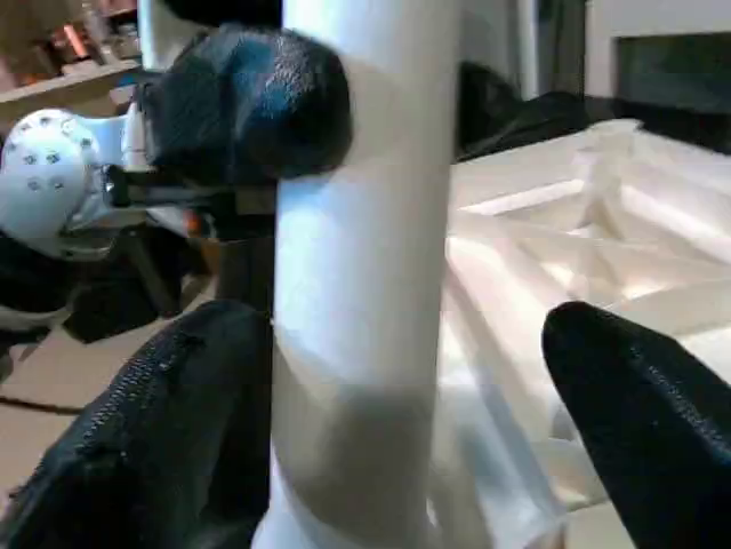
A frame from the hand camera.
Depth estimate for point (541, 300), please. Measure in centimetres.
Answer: Depth: 34.4 cm.
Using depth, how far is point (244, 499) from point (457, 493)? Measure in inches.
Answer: The distance is about 4.9 in.
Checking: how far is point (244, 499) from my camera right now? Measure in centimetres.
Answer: 25.9 cm from the camera.
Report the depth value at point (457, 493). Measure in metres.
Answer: Roughly 0.217 m from the viewpoint.
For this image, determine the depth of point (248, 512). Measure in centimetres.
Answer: Depth: 25.0 cm.
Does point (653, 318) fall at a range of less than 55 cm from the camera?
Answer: yes
